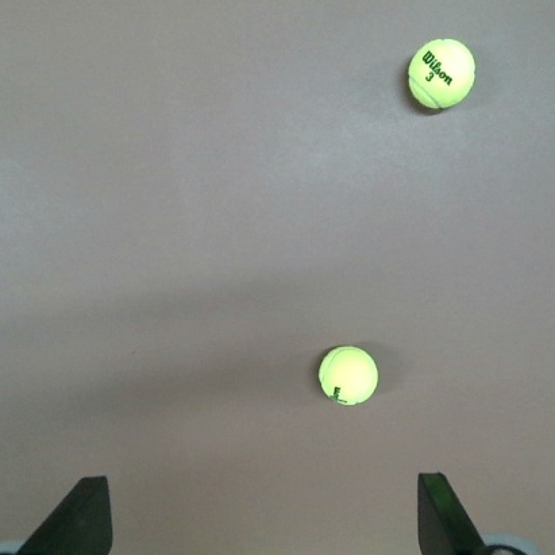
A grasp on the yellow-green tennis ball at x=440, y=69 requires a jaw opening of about 6.6 cm.
